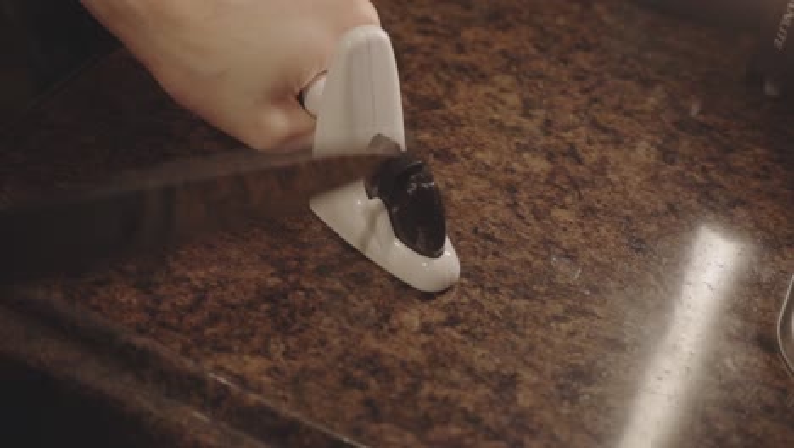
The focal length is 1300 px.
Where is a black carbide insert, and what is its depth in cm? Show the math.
Position in the image: (411, 204)
Opposite edges: (389, 160), (438, 257)
Apparent size = sqrt((438 - 389)^2 + (257 - 160)^2) = 109 px
True size ≈ 5.5 cm
Distance from the camera = focal length * true size / apparent size = 1300 * 5.5 / 109 = 65.6 cm
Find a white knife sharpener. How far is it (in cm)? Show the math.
Position in the image: (353, 128)
Opposite edges: (343, 36), (408, 284)
Apparent size = sqrt((408 - 343)^2 + (284 - 36)^2) = 256 px
True size ≈ 12.8 cm
Distance from the camera = focal length * true size / apparent size = 1300 * 12.8 / 256 = 65.0 cm
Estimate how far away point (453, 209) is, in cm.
71.8
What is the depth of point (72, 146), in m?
0.725
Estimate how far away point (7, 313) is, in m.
0.653
